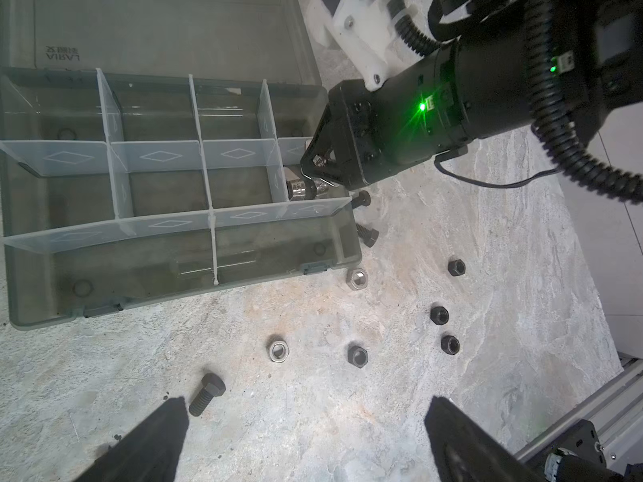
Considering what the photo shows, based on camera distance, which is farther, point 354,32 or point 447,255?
point 447,255

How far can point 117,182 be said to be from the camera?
9.01 inches

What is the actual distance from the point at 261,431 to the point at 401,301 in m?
0.220

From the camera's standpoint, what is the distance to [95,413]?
22.1 centimetres

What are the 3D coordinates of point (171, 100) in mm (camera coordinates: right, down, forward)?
(-159, -137, 283)

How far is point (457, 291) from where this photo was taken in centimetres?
40.0

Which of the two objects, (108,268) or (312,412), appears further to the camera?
(312,412)

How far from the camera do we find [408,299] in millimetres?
366

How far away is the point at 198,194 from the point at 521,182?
1.693ft

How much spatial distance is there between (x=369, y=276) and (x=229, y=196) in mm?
194

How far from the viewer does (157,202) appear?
0.903 ft

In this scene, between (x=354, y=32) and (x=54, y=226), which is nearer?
(x=354, y=32)

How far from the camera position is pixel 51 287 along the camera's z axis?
226 millimetres

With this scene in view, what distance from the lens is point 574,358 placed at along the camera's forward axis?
461 mm

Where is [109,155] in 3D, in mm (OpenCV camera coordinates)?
(-176, -66, 219)

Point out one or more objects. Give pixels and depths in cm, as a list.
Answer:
- black hex nut (357,356): 31.9 cm
- black screw (206,392): 24.5 cm
- silver nut (279,350): 29.0 cm

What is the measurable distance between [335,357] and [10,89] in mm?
383

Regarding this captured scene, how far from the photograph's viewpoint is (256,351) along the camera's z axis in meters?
0.282
